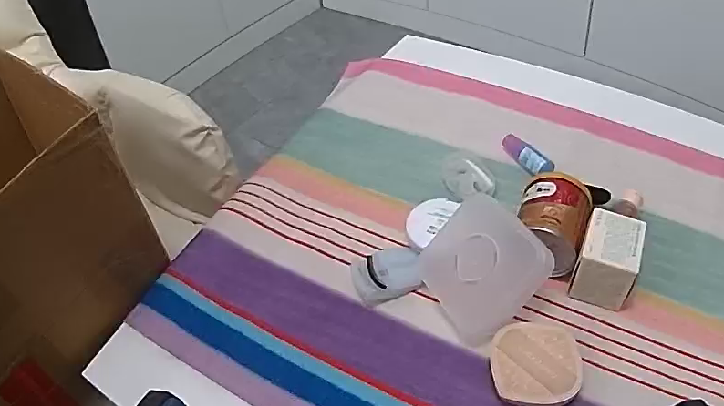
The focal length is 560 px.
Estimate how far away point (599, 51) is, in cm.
127.3
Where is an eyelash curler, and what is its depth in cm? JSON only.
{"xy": [386, 278], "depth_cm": 42.2}
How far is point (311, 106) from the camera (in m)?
1.366
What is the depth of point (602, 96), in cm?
58.6
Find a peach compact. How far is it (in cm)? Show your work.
Pixel: (534, 363)
Edges: (490, 365), (582, 365)
Size in pixels = 582 - 490 = 92 px
Physical size ~ 6.3 cm
Distance = focal length * physical size / size in pixels = 560 * 6.3 / 92 = 38.3 cm
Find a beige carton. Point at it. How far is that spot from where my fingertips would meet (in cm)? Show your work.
Where the fingertips would meet: at (425, 393), depth ~ 12.9 cm
Beige carton: at (608, 258), depth ~ 37.8 cm
Forward = object depth - fingertip depth = 37.8 - 12.9 = 24.9 cm
Right of the fingertips ~ 13.1 cm
Down from the fingertips ~ -2.3 cm
Total distance = sqrt(forward**2 + right**2 + down**2) = sqrt(24.9**2 + 13.1**2 + (-2.3)**2) = 28.2 cm
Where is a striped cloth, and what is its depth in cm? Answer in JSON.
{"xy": [326, 339], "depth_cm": 40.6}
